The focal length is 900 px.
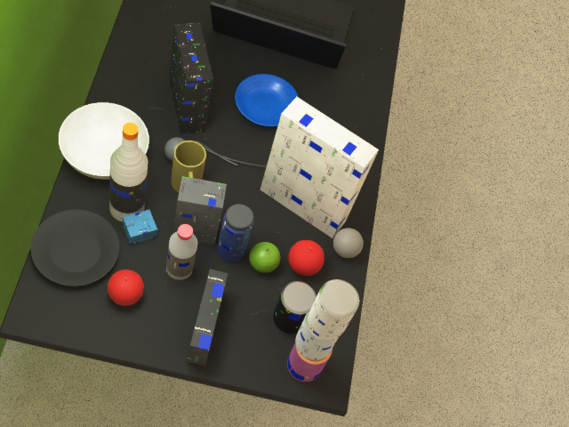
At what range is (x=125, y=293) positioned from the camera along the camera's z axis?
181.9 cm

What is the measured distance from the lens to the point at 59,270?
1.877 m

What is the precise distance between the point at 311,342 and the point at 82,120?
0.762 metres

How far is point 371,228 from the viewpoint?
81.49 inches

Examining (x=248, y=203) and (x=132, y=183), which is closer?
(x=132, y=183)

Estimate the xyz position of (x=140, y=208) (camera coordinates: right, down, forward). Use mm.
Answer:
(-311, -11, 1948)

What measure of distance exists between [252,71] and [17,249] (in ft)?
2.690

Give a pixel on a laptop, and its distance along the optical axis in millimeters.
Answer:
[285, 37], 2153 millimeters

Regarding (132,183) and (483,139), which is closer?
(132,183)

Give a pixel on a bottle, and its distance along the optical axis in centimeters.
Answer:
[128, 175], 180.9 centimeters

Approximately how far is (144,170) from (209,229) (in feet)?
0.649

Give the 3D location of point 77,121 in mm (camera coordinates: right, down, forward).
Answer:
(-467, -208, 2029)

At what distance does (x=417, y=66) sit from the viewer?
11.165ft

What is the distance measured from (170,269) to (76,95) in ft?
3.471

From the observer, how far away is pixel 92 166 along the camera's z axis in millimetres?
2020

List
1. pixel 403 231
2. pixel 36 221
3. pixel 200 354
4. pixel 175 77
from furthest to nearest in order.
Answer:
1. pixel 403 231
2. pixel 36 221
3. pixel 175 77
4. pixel 200 354

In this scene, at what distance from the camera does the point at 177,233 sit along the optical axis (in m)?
1.815

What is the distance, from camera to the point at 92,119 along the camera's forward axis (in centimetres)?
204.9

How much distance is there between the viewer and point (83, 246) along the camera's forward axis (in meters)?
1.917
